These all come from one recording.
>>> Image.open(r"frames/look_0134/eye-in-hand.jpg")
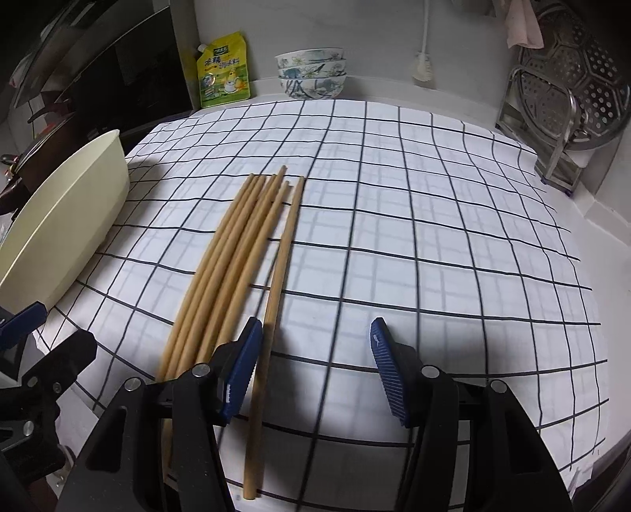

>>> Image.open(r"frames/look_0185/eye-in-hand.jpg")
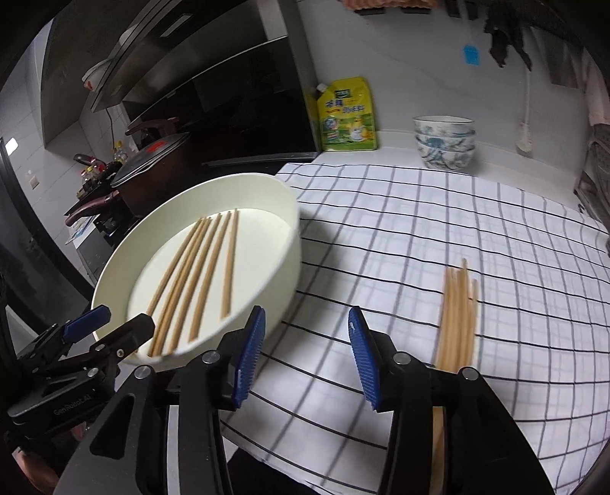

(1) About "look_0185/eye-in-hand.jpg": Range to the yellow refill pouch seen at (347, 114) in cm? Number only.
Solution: 44.5
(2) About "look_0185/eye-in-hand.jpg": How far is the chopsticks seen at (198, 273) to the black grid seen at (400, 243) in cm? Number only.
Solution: 24.9
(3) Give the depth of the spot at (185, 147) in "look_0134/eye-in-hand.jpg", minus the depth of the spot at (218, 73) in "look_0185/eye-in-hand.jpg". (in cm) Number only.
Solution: -12.9
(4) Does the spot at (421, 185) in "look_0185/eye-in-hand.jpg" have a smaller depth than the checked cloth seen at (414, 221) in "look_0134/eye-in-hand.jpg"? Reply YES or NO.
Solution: NO.
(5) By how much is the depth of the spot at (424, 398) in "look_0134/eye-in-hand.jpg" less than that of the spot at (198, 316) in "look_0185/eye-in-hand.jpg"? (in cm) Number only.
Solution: 15.6
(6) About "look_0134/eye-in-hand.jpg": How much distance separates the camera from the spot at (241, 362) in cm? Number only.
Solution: 8.6
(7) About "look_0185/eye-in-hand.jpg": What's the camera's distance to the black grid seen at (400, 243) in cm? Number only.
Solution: 26.6
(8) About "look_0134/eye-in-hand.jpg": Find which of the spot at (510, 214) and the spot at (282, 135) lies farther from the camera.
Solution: spot at (282, 135)
